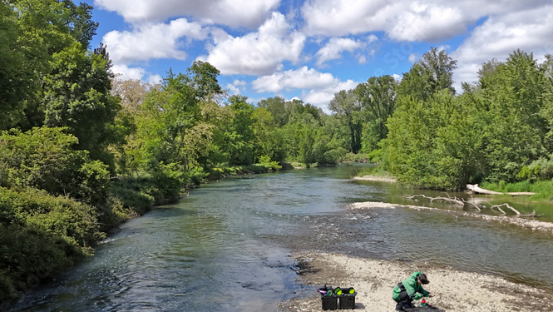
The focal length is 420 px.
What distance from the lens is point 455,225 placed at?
27379 millimetres

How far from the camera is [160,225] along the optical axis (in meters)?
28.8

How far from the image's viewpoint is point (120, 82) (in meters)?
71.0

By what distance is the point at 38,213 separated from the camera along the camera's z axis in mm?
20774

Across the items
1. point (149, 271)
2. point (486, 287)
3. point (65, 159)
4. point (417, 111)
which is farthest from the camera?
point (417, 111)

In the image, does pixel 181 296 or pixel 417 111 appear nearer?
pixel 181 296

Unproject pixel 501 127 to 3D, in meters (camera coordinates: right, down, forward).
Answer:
(25.79, -3.25, 45.67)

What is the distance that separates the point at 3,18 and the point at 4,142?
11935 millimetres

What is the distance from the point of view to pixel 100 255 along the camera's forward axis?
69.2 ft

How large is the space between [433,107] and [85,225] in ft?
155

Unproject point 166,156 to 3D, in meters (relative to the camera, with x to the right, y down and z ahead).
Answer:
(-13.18, 0.02, 53.61)

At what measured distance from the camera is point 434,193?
46.5 metres

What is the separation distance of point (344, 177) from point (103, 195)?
158 ft

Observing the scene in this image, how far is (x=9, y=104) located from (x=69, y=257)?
9.05 m

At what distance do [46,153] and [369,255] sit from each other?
18951mm

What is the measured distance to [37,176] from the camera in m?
24.9

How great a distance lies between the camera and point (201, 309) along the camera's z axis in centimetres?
1423

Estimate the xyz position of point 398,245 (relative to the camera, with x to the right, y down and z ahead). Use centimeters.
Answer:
(675, 490, 2254)

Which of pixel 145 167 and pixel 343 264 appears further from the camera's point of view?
pixel 145 167

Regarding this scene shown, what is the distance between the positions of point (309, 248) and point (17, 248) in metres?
12.8

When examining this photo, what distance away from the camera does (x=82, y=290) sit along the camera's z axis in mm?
16076

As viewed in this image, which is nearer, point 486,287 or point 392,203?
point 486,287

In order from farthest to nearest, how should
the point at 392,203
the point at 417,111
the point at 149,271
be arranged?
the point at 417,111, the point at 392,203, the point at 149,271
